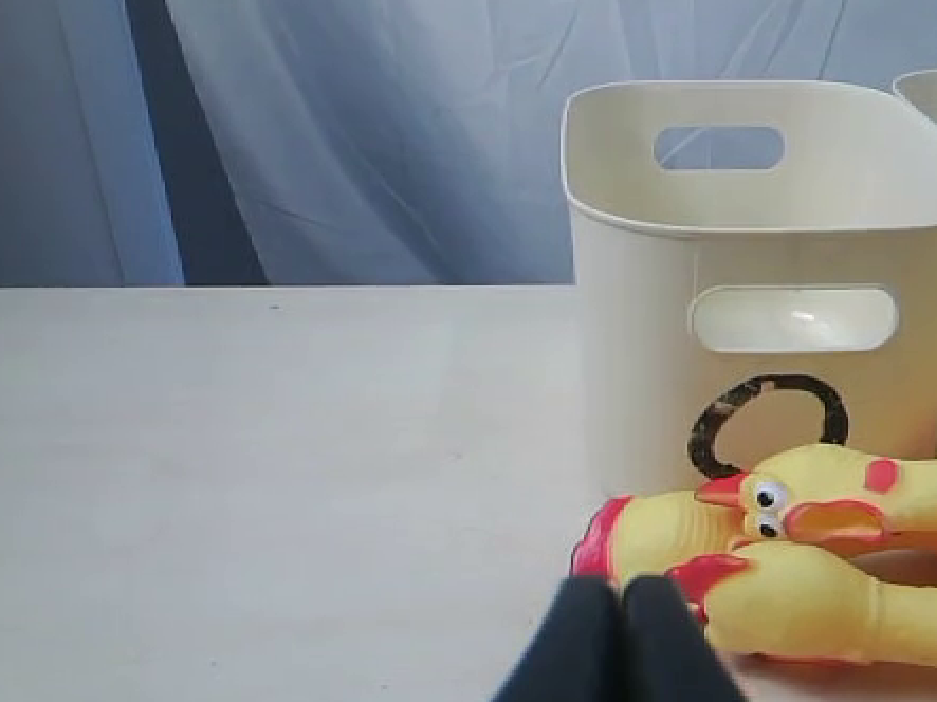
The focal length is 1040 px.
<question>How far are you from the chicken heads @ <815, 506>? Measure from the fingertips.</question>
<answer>24.6 centimeters</answer>
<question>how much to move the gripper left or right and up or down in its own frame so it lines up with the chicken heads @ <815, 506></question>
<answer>6.8 centimeters to the right, 9.6 centimeters down</answer>
